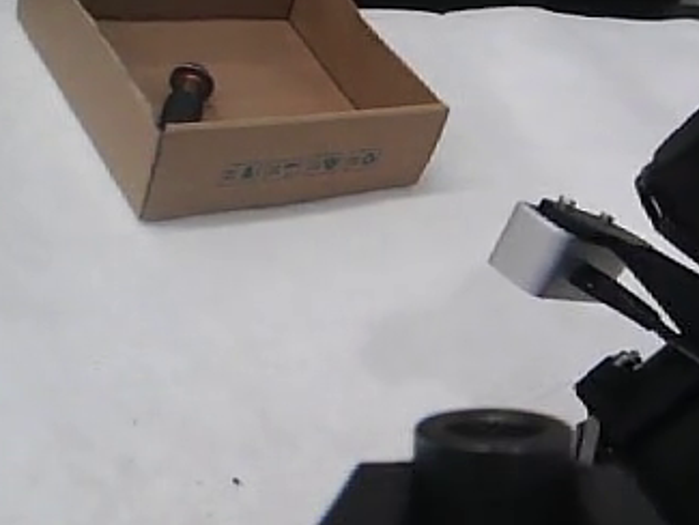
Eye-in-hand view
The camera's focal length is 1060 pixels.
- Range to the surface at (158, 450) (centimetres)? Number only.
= 37.9
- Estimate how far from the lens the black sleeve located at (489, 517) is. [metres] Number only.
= 0.106
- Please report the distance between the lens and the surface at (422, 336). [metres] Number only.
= 0.460
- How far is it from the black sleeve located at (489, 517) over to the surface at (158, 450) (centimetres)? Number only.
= 28.7
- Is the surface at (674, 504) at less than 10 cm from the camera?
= No.
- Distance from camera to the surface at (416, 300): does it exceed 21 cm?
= Yes.
